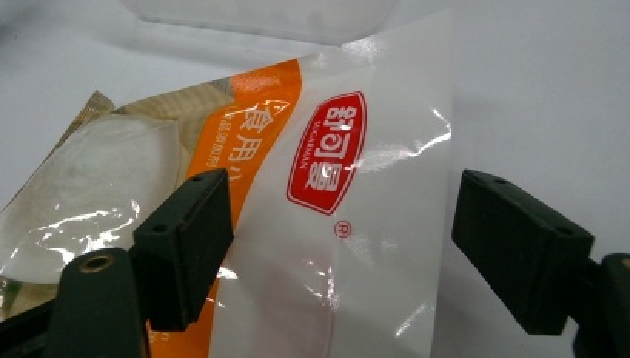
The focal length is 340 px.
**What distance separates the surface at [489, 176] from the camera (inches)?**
3.5 inches

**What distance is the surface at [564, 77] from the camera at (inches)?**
5.9 inches

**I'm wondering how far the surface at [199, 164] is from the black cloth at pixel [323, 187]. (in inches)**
not in frame

